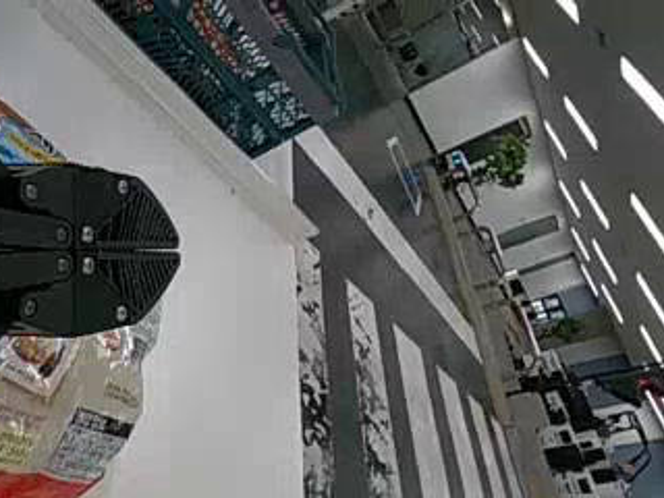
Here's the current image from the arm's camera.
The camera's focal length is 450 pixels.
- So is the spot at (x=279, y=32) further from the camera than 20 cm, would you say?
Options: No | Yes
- Yes
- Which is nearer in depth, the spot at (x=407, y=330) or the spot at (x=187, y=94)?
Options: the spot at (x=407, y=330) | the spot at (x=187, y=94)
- the spot at (x=187, y=94)
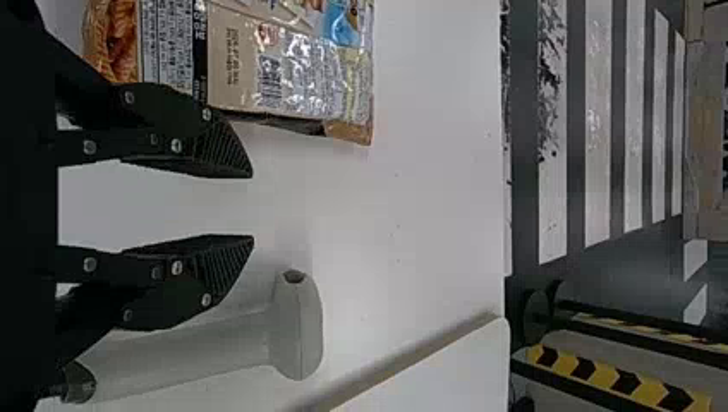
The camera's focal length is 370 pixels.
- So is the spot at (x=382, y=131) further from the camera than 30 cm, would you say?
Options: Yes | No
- Yes
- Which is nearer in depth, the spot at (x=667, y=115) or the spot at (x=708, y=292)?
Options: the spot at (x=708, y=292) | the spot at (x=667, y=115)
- the spot at (x=667, y=115)
